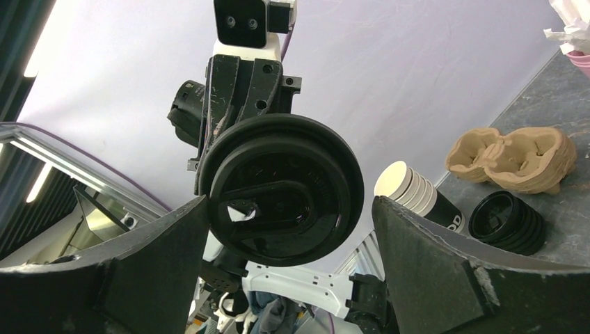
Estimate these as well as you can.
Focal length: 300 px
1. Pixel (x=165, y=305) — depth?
roughly 9.8 centimetres
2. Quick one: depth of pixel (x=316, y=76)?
roughly 71.9 centimetres
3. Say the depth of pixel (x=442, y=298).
roughly 8.0 centimetres
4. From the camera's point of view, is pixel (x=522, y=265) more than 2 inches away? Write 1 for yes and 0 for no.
1
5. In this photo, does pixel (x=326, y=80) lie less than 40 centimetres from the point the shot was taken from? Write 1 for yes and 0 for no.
0
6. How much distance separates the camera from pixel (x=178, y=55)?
roughly 68.5 centimetres
